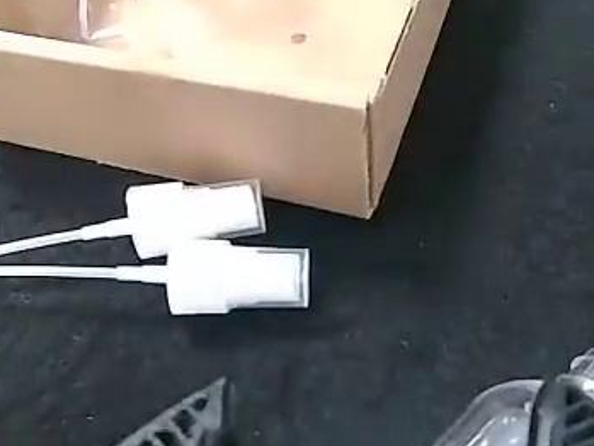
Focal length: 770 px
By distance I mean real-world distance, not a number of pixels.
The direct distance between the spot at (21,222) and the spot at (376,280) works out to 121 mm.
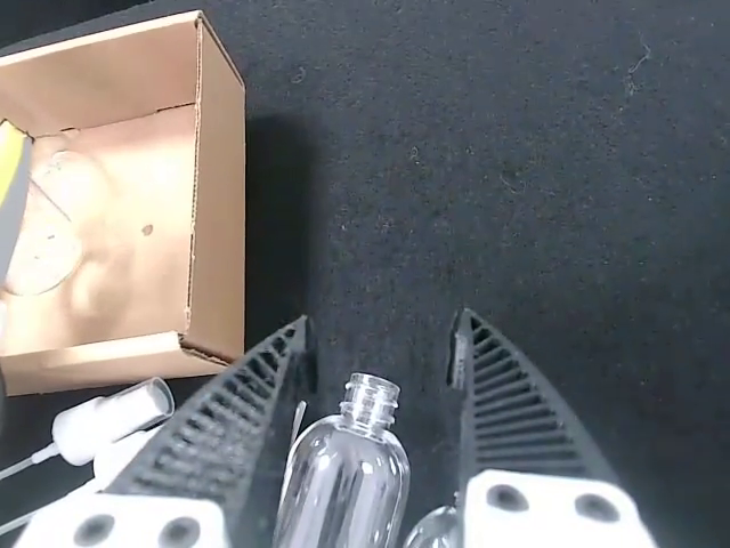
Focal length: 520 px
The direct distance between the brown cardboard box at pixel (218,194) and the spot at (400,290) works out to 88 mm.
